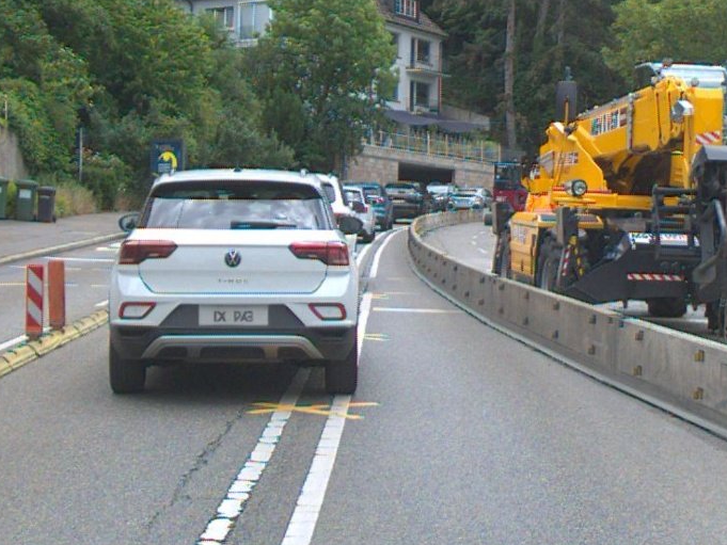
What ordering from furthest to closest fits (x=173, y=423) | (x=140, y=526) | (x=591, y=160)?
(x=591, y=160)
(x=173, y=423)
(x=140, y=526)

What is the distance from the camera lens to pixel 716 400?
37.3 ft

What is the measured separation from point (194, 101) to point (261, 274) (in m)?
57.9

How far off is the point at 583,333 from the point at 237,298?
472 centimetres

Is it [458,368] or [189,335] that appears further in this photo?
[458,368]

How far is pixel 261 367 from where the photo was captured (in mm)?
11631

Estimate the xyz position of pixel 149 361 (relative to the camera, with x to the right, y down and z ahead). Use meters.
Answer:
(-1.40, 0.55, 11.39)

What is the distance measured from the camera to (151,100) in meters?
66.1

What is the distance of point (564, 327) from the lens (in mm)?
15876

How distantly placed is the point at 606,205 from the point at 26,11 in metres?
44.9

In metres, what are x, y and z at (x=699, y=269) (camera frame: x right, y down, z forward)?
(3.17, -0.02, 16.24)

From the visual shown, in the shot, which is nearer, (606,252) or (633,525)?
(633,525)

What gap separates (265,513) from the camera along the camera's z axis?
8.07 metres

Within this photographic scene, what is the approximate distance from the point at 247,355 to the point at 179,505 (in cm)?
325

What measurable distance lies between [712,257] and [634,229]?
2139 millimetres

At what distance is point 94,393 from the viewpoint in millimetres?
12305

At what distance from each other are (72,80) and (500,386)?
47279 mm

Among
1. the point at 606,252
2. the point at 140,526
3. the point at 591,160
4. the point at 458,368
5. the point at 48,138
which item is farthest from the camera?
the point at 48,138

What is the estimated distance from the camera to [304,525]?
25.3 feet

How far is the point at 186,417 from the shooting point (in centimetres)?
1104

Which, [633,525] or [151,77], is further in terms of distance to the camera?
[151,77]

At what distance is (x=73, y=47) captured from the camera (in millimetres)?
63701

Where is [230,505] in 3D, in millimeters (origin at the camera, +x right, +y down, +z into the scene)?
(-630, 1051, 8266)
